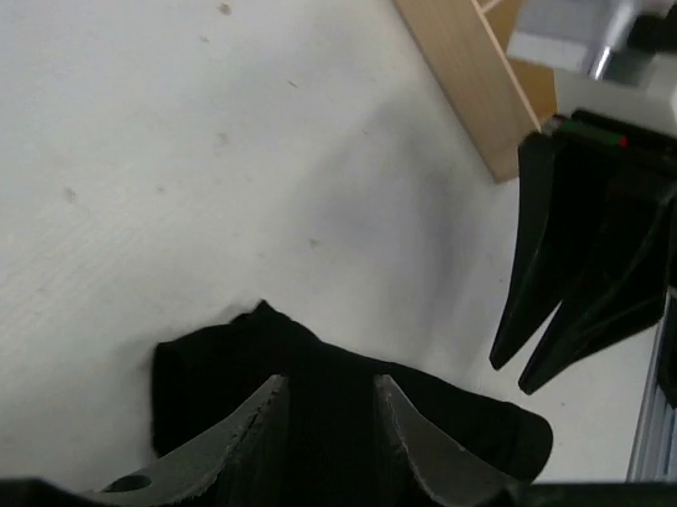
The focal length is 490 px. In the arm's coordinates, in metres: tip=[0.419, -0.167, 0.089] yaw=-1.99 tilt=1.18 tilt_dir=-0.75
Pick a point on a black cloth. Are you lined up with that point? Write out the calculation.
Black cloth: pixel (211, 368)
Where the gripper would land, going straight down: (226, 389)
Offset right in the image ≈ -0.008 m
Offset up in the image ≈ 0.008 m
Image right, in the arm's axes = (cos(yaw), sin(yaw)) = (cos(-1.99), sin(-1.99)) = (-0.407, -0.913)
Image up, in the arm's axes = (-sin(yaw), cos(yaw)) = (0.913, -0.407)
Move = offset right * image right + offset up * image up = -0.008 * (-0.407, -0.913) + 0.008 * (0.913, -0.407) = (0.011, 0.004) m
Goal = tip + move = (0.419, -0.167) + (0.011, 0.004) = (0.430, -0.163) m
Distance to move = sqrt(0.011^2 + 0.004^2) = 0.012 m
Lined up (within 0.02 m)? 0.012 < 0.02, so yes
